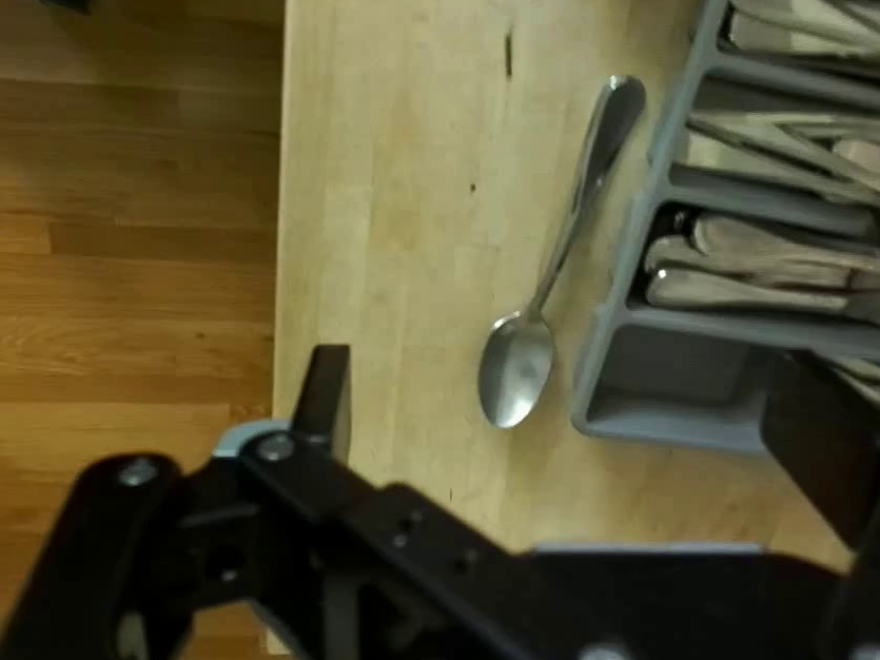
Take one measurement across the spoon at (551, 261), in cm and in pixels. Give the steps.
Real span: about 19.4 cm
Endpoints: (494, 425), (617, 76)
Span in the image = sqrt((617 - 494)^2 + (425 - 76)^2) = 370 px
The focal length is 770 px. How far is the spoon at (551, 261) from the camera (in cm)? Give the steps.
Distance = focal length * real span / span in the image = 770 * 19.4 / 370 = 40.4 cm
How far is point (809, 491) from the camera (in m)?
0.14
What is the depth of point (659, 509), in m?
0.48
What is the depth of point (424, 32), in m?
0.36
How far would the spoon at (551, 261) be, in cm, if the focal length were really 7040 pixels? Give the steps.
Distance = focal length * real span / span in the image = 7040 * 19.4 / 370 = 369.1 cm
